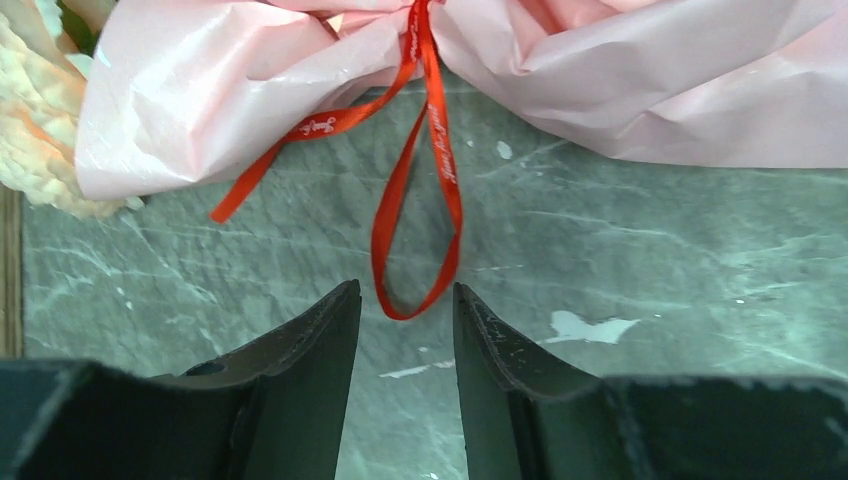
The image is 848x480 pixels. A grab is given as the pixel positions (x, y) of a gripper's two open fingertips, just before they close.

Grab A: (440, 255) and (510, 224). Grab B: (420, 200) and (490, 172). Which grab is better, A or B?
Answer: B

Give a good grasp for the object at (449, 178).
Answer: [[413, 209], [502, 171]]

